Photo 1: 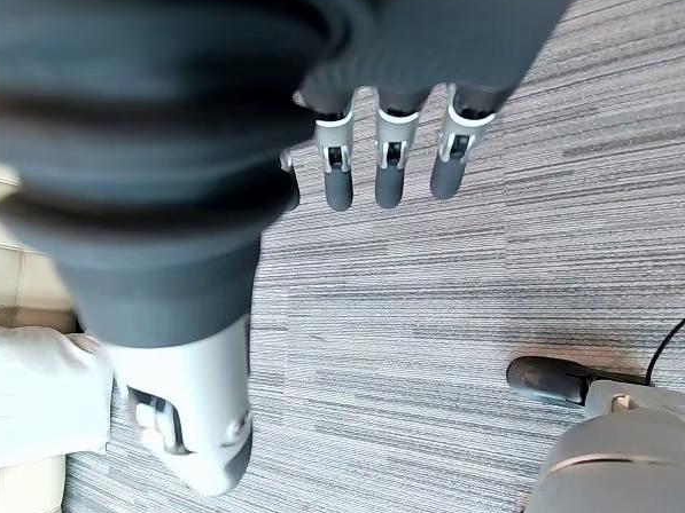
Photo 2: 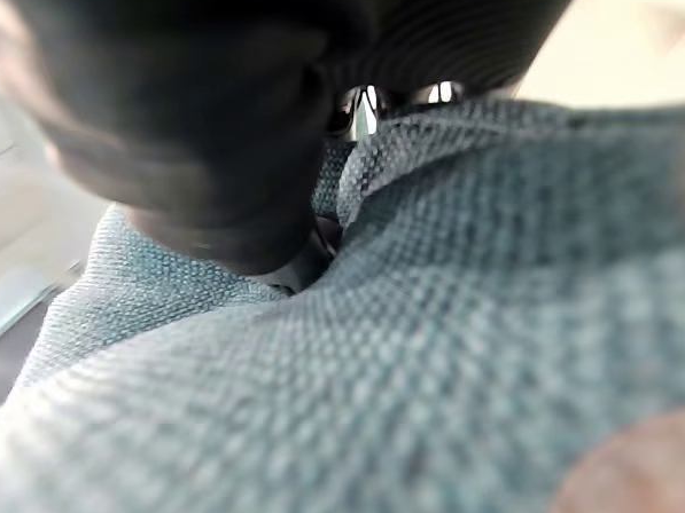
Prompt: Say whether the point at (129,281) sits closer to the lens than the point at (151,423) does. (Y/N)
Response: N

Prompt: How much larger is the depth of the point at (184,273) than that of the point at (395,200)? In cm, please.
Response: 2.5 cm

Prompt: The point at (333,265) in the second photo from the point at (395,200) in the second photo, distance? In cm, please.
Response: 2.1 cm

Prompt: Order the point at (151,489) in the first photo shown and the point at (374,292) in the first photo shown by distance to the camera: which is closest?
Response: The point at (374,292) in the first photo shown

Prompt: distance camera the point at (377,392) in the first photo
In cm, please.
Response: 67.7 cm

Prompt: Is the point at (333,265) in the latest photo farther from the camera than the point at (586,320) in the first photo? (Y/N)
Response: N

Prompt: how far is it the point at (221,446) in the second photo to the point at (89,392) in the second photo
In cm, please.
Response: 3.0 cm

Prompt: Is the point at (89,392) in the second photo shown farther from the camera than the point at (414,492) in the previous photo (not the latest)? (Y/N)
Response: N

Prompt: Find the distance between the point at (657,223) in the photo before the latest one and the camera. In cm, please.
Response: 53.7 cm

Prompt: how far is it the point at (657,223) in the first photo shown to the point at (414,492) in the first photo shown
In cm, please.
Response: 56.2 cm

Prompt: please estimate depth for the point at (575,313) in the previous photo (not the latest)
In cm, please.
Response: 56.3 cm

